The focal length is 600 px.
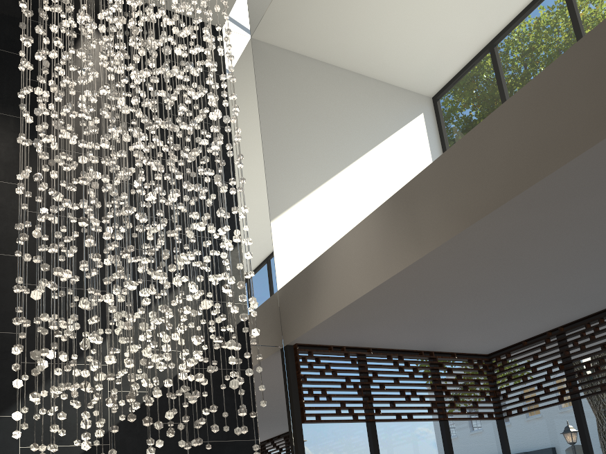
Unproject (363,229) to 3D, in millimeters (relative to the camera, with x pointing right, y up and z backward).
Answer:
(405, -23, -4105)

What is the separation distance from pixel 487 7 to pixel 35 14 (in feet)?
13.3

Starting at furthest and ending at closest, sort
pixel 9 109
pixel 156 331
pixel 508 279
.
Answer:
pixel 9 109
pixel 156 331
pixel 508 279

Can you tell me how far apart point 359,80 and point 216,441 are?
4263 mm

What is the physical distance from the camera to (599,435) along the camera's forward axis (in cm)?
472

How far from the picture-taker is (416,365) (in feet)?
17.9

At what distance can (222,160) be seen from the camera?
375 cm

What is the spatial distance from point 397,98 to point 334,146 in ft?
4.18

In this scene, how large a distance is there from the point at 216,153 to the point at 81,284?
1.55 meters

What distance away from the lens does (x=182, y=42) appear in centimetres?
582

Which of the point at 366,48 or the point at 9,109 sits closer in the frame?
the point at 9,109

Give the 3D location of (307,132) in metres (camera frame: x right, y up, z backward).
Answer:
(0.04, 0.88, -6.10)

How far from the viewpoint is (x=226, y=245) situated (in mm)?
3394

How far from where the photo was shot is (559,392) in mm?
5127

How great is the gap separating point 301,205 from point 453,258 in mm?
2272

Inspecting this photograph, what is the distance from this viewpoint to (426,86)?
7.22m

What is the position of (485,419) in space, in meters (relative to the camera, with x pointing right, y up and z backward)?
(1.75, -1.81, -5.46)

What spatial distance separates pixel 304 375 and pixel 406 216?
168 cm

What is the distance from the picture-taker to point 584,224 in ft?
11.1

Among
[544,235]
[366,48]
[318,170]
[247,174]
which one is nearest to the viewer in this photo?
[544,235]

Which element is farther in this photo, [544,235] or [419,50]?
[419,50]

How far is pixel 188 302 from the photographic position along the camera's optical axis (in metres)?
4.61

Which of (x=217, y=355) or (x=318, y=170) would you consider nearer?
(x=217, y=355)
